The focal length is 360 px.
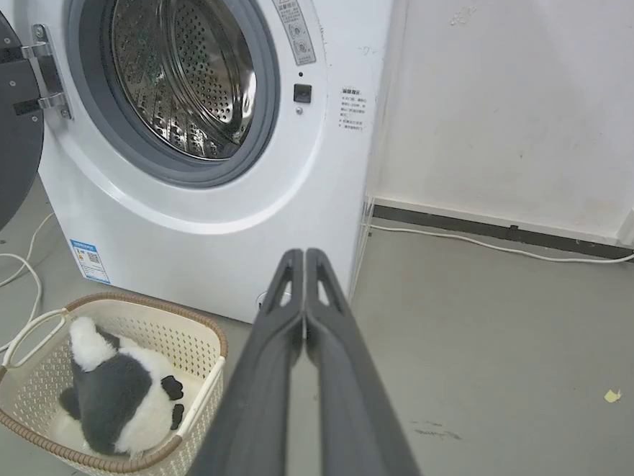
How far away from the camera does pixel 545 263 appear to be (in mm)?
984

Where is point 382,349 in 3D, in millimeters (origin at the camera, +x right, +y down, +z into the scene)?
(132, 225, 724)

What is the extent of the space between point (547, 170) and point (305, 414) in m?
0.831

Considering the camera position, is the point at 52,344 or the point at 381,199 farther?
the point at 381,199

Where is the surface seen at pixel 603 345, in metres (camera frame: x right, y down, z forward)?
(0.605, 0.227, 0.762)

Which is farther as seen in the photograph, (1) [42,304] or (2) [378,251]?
(2) [378,251]

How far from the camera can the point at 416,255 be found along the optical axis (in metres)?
0.992

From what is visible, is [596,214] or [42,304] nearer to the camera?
[42,304]

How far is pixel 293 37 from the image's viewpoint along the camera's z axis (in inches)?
16.33

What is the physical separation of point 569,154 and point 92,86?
103.6 cm

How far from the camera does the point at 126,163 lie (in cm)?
58.7

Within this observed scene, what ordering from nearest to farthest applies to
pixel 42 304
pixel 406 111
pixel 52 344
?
pixel 52 344
pixel 42 304
pixel 406 111

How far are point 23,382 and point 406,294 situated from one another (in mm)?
753

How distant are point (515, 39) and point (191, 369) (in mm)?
953

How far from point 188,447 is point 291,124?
17.70 inches

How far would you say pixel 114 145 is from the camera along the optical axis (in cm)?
57.4

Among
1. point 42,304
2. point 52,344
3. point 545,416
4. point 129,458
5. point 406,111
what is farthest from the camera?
point 406,111

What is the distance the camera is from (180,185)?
0.585 m

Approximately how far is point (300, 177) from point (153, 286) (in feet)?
1.426

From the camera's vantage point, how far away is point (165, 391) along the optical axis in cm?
50.8

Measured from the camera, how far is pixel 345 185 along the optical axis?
0.481 meters

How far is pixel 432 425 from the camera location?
1.981 ft

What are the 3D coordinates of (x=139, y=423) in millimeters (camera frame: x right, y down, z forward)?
(-243, 256, 469)
